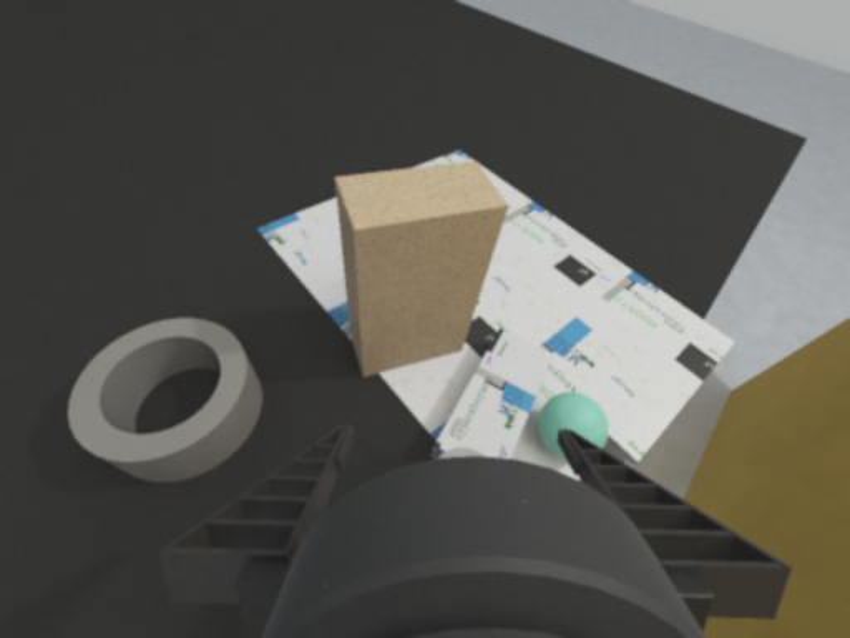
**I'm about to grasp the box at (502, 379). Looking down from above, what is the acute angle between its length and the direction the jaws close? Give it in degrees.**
62°

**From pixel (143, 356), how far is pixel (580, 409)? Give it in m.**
0.331 m

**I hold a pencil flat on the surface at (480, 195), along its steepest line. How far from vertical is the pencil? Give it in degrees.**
90°

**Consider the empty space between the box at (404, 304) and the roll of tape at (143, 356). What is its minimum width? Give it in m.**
0.084 m

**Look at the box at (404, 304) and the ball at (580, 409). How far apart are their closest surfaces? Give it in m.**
0.087 m

